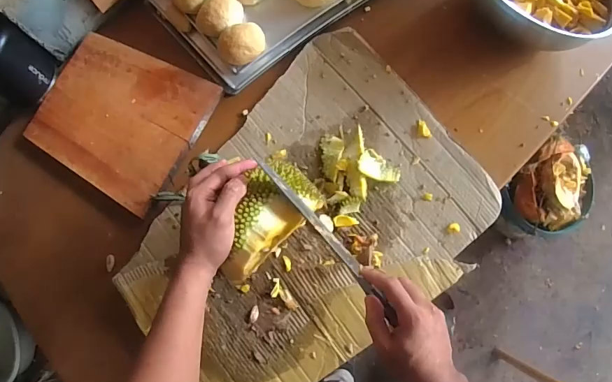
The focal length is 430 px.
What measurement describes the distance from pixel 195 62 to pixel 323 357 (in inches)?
22.18

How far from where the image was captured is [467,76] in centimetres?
73.4

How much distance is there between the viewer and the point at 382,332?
18.03 inches

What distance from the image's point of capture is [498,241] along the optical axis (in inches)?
56.13

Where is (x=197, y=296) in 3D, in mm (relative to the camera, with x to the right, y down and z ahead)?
(-122, 114, 459)

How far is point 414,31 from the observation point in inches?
30.21

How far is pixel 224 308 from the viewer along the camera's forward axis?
65.9cm

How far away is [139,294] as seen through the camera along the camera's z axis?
63.9cm

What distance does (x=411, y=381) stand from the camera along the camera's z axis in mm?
428

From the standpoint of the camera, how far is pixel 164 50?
2.588ft

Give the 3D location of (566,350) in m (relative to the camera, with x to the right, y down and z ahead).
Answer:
(0.977, 0.571, 1.319)

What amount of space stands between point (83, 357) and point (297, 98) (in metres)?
0.599

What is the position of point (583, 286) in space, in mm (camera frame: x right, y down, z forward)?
(1065, 338, 1375)

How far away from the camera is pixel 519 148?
690 mm

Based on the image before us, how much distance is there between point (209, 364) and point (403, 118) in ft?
1.677

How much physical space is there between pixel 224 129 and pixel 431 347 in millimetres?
487

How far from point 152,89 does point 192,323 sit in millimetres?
473

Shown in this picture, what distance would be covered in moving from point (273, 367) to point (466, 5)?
2.475 ft
